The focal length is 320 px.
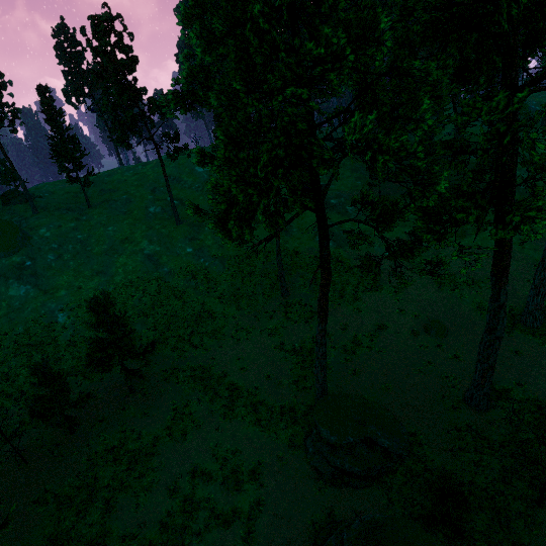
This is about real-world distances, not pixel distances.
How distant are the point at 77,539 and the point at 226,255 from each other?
29.3m

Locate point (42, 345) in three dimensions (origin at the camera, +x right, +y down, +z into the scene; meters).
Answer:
(-22.21, 6.98, 29.92)

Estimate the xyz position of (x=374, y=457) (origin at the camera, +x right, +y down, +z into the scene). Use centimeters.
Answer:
(560, 1024, 1808)

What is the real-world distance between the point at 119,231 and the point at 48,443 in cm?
2967

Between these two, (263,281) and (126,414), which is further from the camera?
(263,281)

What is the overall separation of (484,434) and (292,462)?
11.2m

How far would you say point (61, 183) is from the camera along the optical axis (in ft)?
195

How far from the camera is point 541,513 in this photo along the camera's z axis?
1533cm

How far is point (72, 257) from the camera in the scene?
39.7 m

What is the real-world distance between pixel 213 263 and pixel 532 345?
101 ft

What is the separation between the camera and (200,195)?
51.6m

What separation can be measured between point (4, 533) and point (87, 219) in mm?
38356

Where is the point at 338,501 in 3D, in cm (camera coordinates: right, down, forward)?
(340, 1200, 1700)

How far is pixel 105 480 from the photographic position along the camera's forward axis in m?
18.5

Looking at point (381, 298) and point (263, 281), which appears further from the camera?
point (263, 281)

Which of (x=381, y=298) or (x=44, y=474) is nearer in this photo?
(x=44, y=474)

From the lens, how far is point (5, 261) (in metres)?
37.1

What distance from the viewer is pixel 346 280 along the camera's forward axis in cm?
3465

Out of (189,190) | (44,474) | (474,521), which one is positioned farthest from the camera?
(189,190)

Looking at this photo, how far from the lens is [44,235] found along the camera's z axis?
4153 centimetres

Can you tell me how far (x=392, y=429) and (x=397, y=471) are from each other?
2443 mm

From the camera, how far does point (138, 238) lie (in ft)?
140

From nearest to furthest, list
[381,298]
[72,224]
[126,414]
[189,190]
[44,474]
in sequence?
[44,474] → [126,414] → [381,298] → [72,224] → [189,190]
